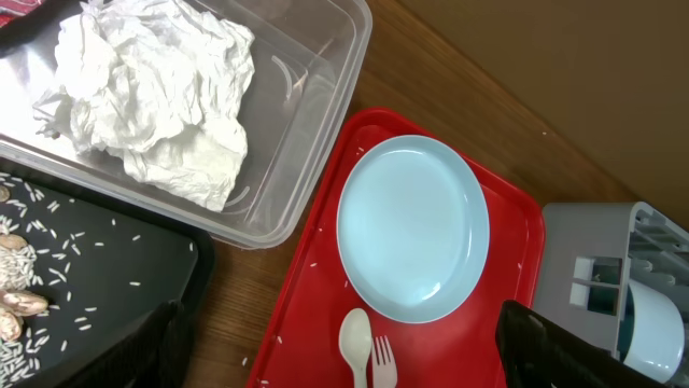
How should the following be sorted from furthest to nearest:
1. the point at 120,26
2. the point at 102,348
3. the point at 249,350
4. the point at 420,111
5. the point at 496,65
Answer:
the point at 496,65, the point at 420,111, the point at 249,350, the point at 120,26, the point at 102,348

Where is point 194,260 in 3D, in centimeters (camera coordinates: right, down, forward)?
(-11.9, 5.1, 27.5)

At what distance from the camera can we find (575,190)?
0.495 metres

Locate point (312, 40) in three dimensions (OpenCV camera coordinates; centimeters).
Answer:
(-2.8, -13.4, 30.2)

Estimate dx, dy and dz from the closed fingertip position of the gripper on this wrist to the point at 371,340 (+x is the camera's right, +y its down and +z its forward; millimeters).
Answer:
(26, 102, 231)

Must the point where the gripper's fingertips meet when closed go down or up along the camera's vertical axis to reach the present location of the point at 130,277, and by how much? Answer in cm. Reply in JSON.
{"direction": "down", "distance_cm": 2.7}

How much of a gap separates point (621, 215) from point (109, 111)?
0.484m

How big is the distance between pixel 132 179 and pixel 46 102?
0.068 meters

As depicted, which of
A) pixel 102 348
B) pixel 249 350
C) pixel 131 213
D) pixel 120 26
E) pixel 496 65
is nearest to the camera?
pixel 102 348

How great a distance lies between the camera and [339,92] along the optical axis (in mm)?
230

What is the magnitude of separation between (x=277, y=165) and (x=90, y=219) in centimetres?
14.2

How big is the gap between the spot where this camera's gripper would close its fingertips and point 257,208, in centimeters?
21.4

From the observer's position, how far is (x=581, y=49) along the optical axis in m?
0.362

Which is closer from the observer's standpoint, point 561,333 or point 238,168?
point 561,333

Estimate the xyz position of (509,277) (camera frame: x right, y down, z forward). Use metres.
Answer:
(0.198, 0.099, 0.419)

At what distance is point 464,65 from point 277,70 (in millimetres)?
238

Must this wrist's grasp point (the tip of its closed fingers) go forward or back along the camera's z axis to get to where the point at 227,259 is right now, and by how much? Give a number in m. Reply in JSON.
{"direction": "forward", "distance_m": 0.192}

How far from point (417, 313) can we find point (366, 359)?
0.068 meters

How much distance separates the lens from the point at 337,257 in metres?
0.326

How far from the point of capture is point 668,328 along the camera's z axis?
0.346 m

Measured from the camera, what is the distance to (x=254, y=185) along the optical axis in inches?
11.65

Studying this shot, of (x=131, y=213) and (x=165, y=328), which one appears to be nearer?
(x=165, y=328)

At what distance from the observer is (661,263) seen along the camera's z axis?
49.6cm

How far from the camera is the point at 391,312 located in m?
0.333

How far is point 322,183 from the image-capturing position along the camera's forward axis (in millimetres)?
322

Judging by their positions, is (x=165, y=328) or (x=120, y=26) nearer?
(x=165, y=328)

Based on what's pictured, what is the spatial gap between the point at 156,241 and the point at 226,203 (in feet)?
0.192
